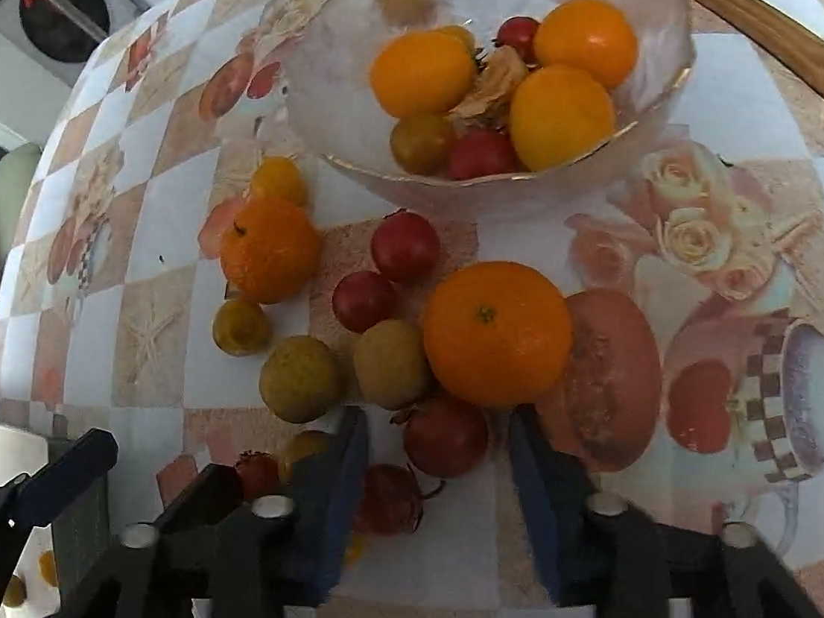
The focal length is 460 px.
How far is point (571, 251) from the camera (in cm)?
13.8
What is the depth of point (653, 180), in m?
0.135
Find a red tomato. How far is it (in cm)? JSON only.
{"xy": [404, 247], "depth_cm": 13.7}
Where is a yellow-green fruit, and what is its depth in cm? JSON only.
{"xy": [300, 385], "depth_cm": 13.1}
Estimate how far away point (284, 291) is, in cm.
15.3
